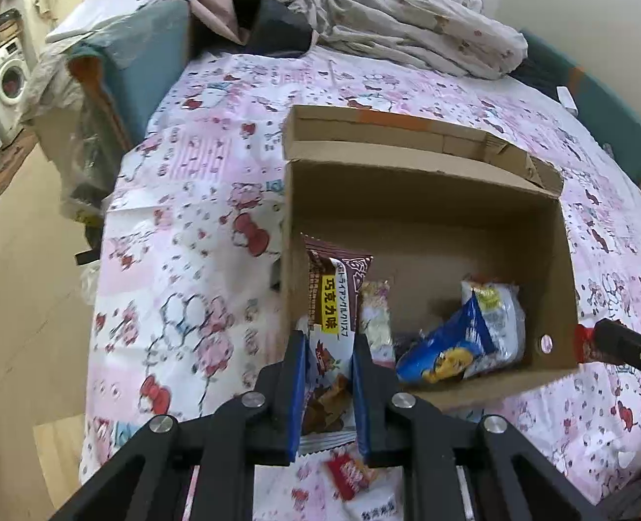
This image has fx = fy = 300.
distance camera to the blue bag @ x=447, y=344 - 0.232 m
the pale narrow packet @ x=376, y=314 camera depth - 0.279 m
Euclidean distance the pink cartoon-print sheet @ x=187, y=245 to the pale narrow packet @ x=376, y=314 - 0.231 m
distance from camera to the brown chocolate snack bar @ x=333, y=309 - 0.111 m
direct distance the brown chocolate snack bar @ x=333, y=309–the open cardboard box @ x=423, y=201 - 0.204 m
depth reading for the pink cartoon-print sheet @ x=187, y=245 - 0.338 m
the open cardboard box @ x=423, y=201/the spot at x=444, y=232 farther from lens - the spot at x=444, y=232
